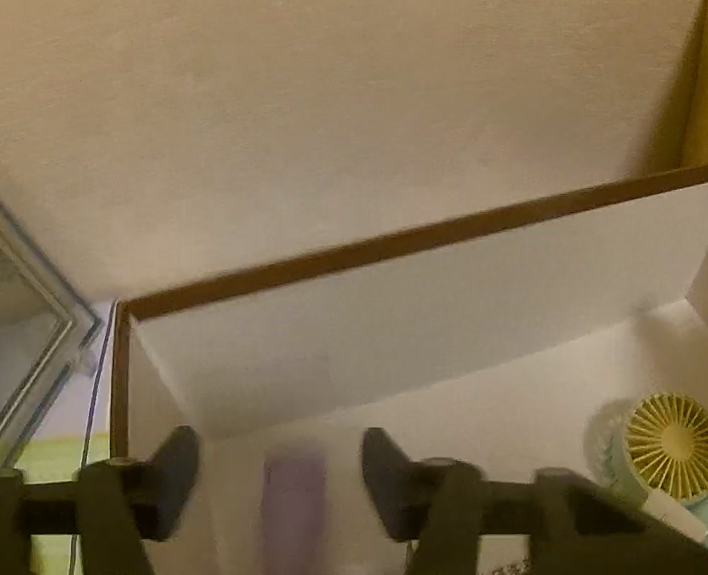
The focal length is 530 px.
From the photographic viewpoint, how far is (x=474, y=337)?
0.277 metres

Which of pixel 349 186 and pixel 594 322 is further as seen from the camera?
pixel 349 186

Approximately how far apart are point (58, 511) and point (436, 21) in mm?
312

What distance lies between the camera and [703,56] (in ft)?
1.082

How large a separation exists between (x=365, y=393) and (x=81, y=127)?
0.754 feet

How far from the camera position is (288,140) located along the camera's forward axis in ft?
1.068

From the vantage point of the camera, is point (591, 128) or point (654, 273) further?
point (591, 128)

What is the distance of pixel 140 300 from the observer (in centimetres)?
20.2

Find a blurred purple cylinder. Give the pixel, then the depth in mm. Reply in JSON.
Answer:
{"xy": [292, 516], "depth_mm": 244}

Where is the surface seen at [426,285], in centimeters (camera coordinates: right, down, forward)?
(3.2, -0.1, 23.5)

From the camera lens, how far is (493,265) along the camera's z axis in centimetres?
24.0

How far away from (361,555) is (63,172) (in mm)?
285

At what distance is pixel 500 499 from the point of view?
90 mm

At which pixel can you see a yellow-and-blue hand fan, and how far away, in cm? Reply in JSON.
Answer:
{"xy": [672, 444], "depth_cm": 22.2}

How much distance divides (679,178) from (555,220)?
88 millimetres

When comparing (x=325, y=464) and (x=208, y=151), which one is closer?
(x=325, y=464)

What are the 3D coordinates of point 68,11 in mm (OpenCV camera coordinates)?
(-150, -156, 233)

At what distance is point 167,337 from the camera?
214mm

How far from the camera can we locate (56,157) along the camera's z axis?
0.288m
